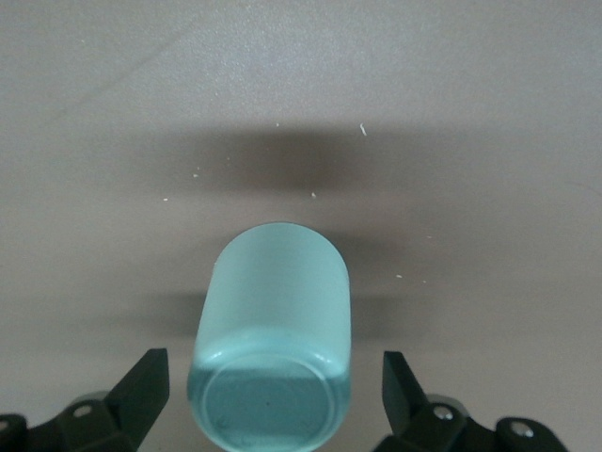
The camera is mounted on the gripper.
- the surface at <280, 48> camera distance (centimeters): 16.1
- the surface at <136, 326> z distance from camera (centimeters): 20.6
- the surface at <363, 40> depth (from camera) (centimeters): 16.1
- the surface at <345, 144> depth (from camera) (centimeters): 17.5
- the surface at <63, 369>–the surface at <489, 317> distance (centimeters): 25.2
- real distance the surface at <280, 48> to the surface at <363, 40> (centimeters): 3.7
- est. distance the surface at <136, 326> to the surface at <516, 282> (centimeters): 21.4
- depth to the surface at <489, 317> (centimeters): 20.7
